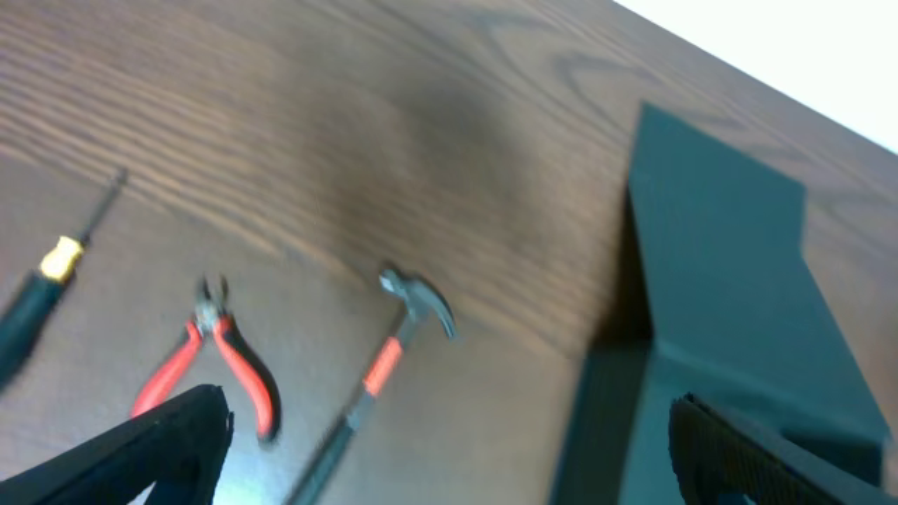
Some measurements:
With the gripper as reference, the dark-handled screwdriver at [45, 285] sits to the left.
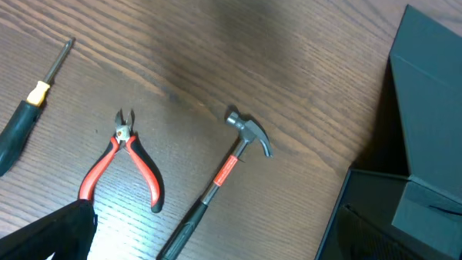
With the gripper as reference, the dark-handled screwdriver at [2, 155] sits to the left.
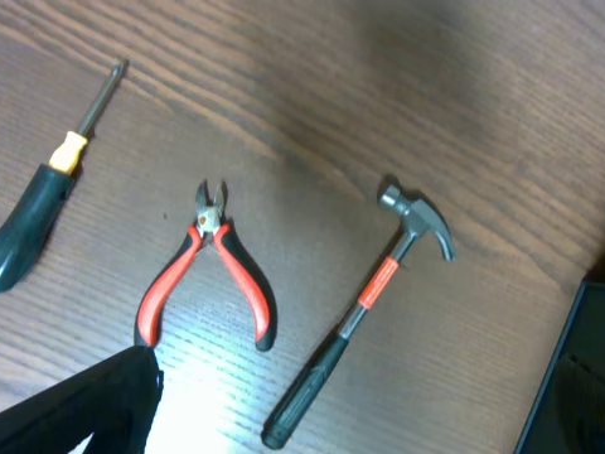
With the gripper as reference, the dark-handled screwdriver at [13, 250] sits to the left.
